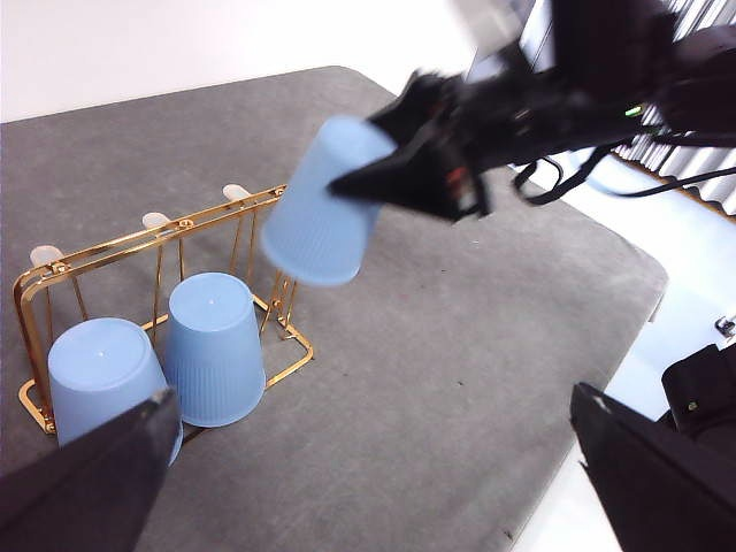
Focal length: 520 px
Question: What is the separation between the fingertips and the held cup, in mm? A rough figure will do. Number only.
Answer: 234

